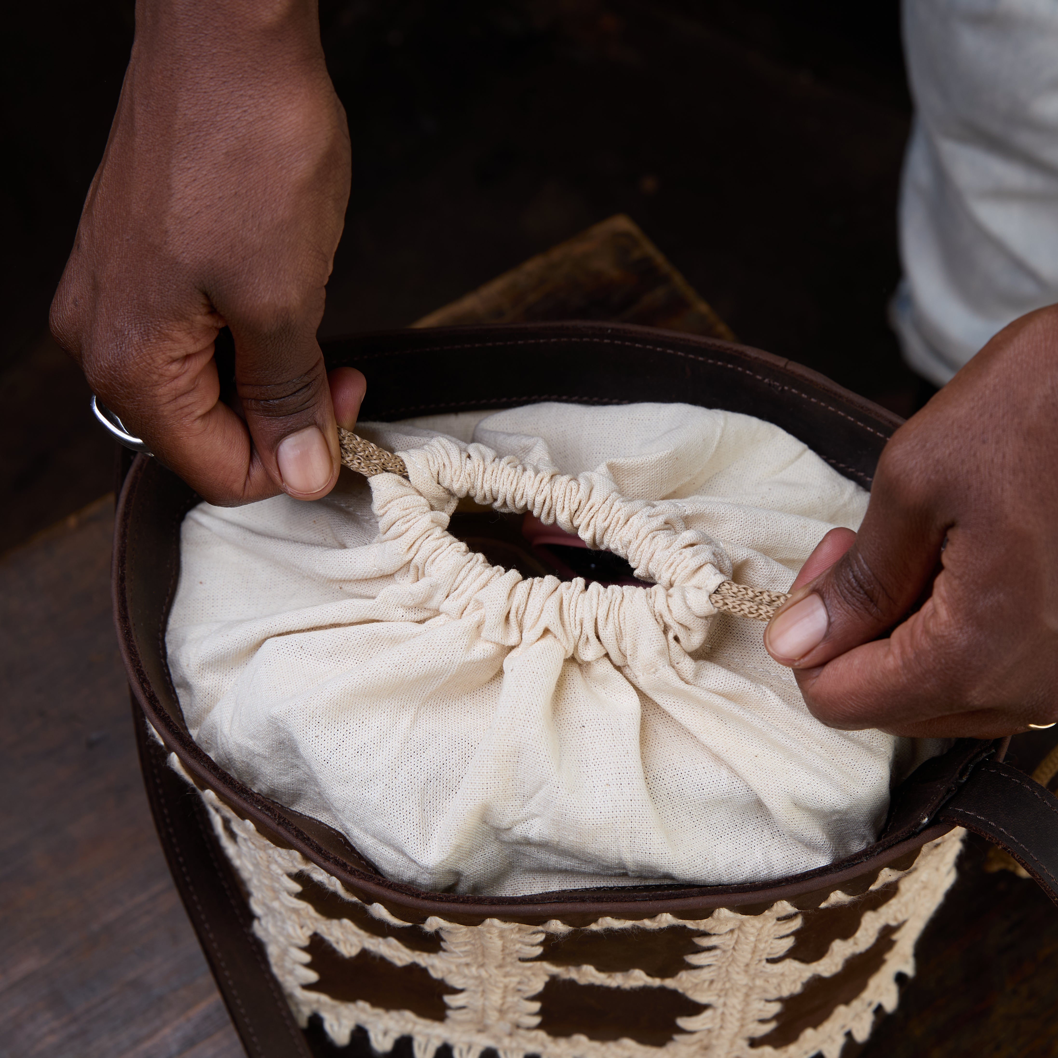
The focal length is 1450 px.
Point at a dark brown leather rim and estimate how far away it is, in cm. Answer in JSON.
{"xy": [551, 901], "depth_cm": 39.0}
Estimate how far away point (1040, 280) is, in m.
0.565
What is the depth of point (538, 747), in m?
0.403
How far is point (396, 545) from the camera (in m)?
0.425
